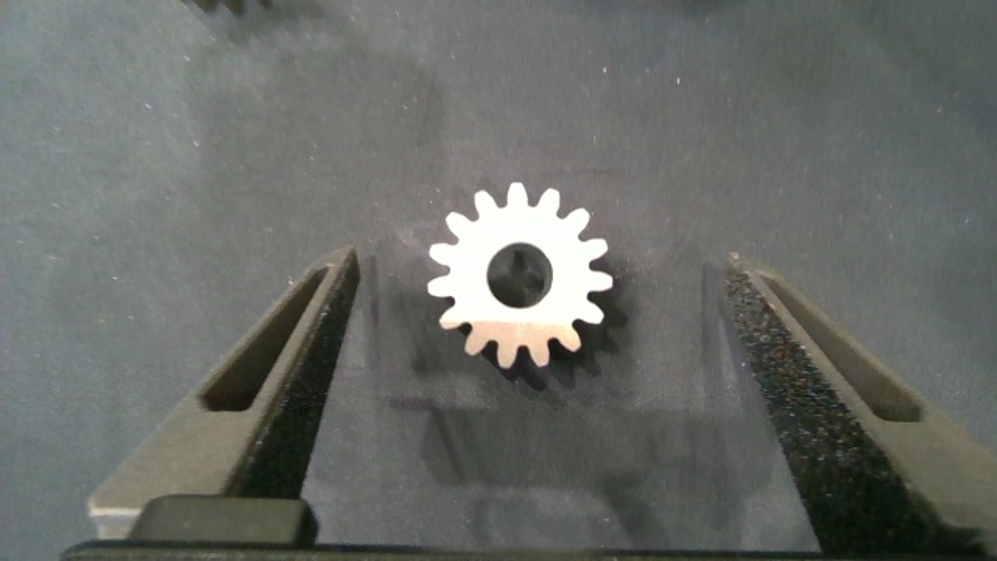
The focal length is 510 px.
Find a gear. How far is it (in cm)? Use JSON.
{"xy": [521, 225], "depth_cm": 11.7}
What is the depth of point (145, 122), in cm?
13.9
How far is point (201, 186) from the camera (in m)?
0.14
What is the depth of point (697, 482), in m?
0.14
